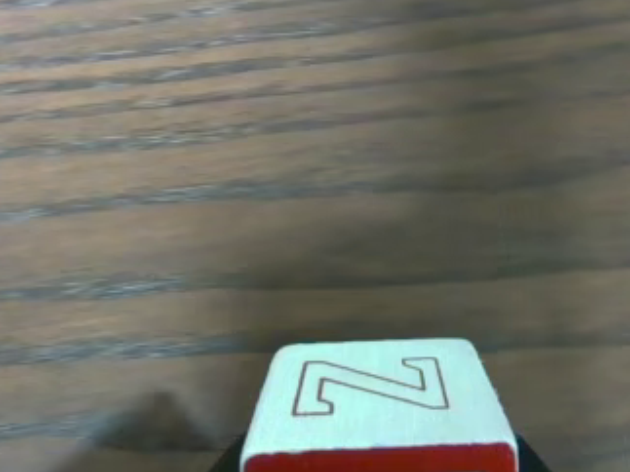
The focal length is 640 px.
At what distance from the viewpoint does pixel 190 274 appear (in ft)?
0.405

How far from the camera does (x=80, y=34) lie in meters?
0.135

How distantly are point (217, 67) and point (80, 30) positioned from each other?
2.9 cm

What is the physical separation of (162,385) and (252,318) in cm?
2.0

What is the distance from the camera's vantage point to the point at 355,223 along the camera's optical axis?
0.124 m

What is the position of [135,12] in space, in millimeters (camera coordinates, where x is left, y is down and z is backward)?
(37, -46, -135)

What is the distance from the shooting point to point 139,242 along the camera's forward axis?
12.5 centimetres

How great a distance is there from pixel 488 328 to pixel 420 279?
16mm

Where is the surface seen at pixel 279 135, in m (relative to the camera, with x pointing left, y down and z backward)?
(0.007, -0.020, -0.128)

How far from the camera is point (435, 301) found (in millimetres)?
120

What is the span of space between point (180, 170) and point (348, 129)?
3.4cm

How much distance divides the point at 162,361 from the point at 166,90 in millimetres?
54

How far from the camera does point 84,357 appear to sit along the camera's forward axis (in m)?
0.121

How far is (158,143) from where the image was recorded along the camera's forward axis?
129 mm

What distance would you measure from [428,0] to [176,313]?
0.082 m

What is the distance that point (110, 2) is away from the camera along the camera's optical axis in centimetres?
13.6

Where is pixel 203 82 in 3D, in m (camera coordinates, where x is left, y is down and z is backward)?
(0.022, -0.031, -0.131)

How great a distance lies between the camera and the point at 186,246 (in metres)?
0.125
